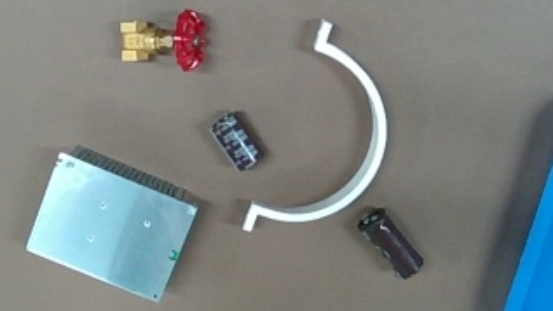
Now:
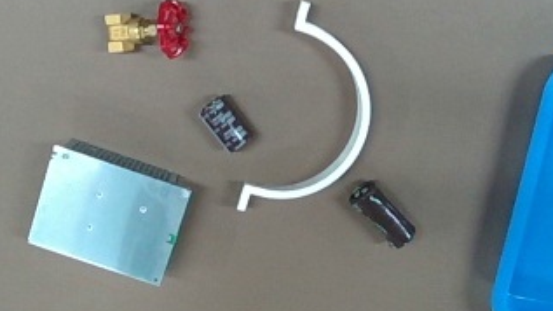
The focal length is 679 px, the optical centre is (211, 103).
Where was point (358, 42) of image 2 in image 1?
[378, 67]
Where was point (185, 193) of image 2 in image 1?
[191, 209]
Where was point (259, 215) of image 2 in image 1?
[264, 236]
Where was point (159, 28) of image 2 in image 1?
[176, 40]
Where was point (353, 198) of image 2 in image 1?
[362, 225]
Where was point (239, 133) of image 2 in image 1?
[250, 152]
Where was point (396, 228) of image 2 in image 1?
[404, 258]
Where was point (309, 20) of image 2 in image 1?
[330, 41]
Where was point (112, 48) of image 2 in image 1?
[126, 56]
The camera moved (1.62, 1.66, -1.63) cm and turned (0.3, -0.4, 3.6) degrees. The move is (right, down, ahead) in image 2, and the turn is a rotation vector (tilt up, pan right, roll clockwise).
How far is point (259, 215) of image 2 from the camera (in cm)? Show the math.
Same point in image 1: (264, 236)
Lens distortion: small
With the camera's turn undone = (264, 236) rotated by (-0.3, 0.4, -3.6) degrees = (277, 236)
Shift in y = 236 - 215 = 21 px
Pixels from centre = 236 - 103 = 133 px
Depth = (focal length * move down - pixels from centre * move ahead) / shift = (679 * 1.66 - 133 * (-1.63)) / 21 = (1127.14 - (-216.79)) / 21 = 1343.93 / 21 = 64.0 cm
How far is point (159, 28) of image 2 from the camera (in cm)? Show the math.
Same point in image 1: (176, 40)
Lens distortion: small
With the camera's turn undone = (176, 40) rotated by (-0.3, 0.4, -3.6) degrees = (177, 46)
Shift in x = 177 - 159 = 18 px
Pixels from centre = 177 - 211 = -34 px
Depth = (focal length * move right - pixels from centre * move ahead) / shift = (679 * 1.62 - (-34) * (-1.63)) / 18 = (1099.98 - 55.42) / 18 = 1044.56 / 18 = 58.0 cm
